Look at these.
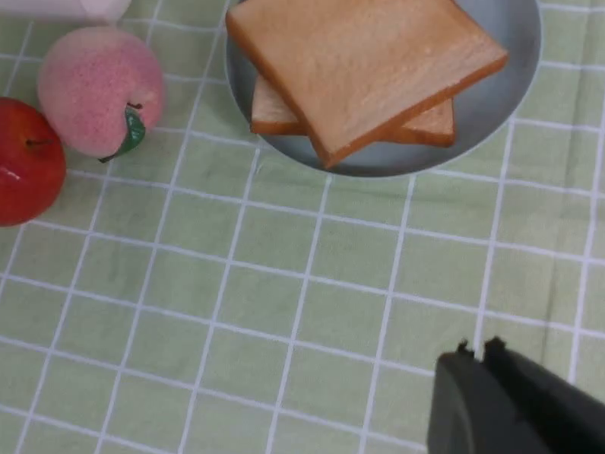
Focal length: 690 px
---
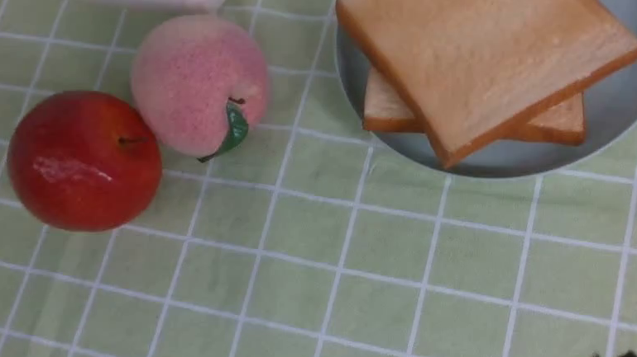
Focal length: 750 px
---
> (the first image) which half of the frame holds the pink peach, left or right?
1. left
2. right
1. left
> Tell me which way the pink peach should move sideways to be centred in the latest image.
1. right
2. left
1. right
